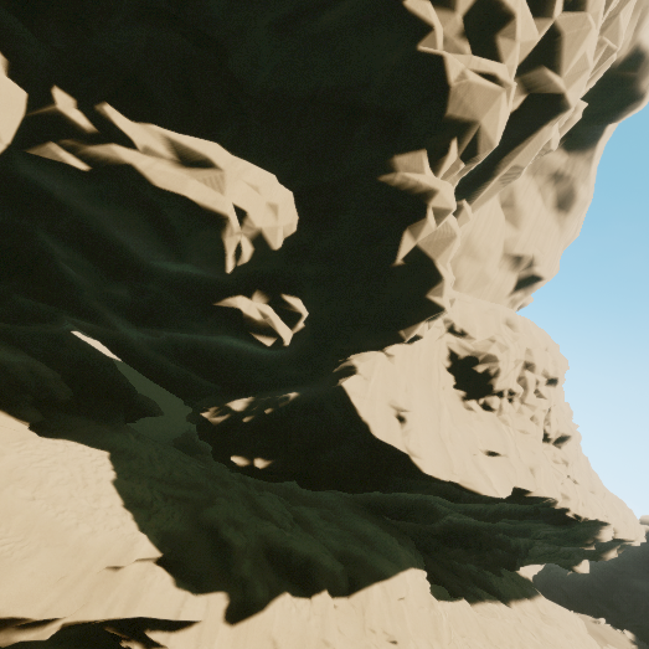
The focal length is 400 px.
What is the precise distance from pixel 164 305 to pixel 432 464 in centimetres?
1063

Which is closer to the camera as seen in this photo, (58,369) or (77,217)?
(77,217)

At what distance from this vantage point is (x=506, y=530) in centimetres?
2284

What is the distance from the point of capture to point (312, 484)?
1269cm

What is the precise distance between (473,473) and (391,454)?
8.59ft

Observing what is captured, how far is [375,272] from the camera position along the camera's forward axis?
15127mm

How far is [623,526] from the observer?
81.6 feet

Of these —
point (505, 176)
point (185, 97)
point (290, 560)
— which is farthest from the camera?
point (505, 176)

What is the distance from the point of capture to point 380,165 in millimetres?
13564

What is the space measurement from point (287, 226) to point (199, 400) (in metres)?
9.16

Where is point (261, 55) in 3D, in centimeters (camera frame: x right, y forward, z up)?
(-214, 1316, 913)

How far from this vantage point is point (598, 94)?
23.4m

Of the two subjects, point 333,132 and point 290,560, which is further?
point 290,560

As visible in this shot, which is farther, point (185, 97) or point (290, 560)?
point (290, 560)

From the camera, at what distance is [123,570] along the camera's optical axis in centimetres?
1080

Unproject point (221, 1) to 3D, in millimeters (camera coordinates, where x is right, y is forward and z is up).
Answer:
(-3286, 12359, 10317)

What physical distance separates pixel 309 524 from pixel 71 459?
31.9 feet

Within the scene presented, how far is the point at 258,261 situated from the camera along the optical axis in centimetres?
1357

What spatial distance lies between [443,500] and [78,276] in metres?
19.1

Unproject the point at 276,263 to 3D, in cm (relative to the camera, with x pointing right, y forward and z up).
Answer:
(-171, 1399, 217)

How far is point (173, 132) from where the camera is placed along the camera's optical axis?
11.5m

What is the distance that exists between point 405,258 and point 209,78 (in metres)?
8.85

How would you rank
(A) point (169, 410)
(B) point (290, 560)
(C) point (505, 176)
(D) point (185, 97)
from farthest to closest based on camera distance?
(A) point (169, 410) → (C) point (505, 176) → (B) point (290, 560) → (D) point (185, 97)
